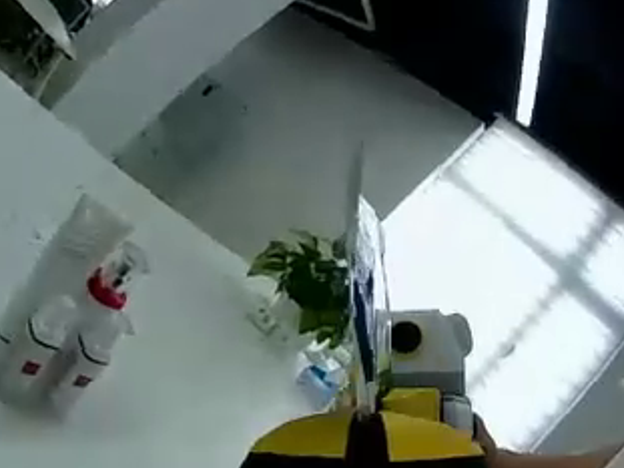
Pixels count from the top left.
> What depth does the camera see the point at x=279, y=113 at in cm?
332cm
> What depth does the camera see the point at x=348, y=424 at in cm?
10cm
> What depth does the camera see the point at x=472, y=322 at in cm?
243cm
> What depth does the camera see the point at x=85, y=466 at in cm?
30cm
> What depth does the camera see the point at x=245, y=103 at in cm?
344cm
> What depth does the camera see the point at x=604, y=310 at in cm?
221cm
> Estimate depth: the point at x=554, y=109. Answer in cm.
245cm
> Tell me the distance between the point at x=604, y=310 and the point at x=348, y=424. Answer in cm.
283cm
